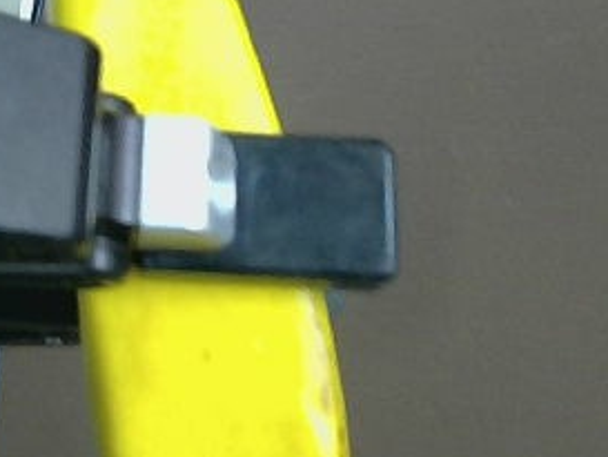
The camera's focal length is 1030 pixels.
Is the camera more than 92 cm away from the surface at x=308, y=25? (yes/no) No
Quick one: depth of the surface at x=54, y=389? 58.3 cm
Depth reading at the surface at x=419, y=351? 45.8 cm
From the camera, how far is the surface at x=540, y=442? 42.8 cm
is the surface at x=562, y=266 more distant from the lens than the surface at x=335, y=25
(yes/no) No
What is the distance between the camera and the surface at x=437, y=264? 45.6 cm
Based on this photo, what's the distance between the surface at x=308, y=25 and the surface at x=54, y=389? 25.3 cm
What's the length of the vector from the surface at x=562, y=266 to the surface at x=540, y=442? 6.9 cm
